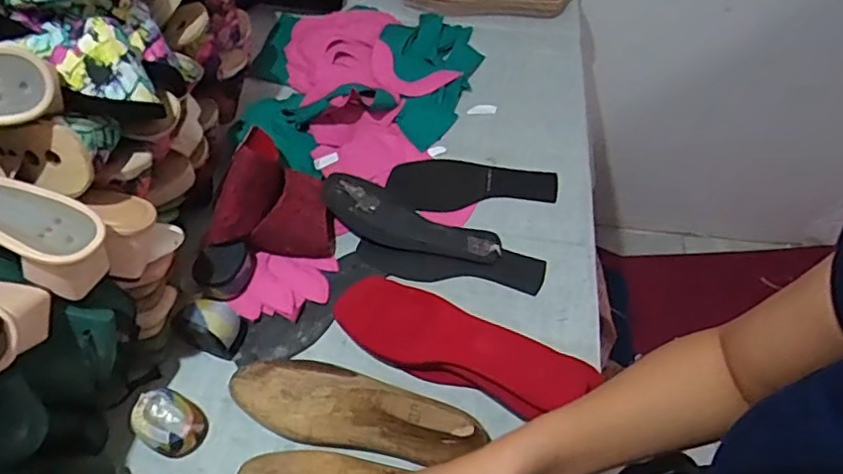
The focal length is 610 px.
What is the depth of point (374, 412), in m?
0.516
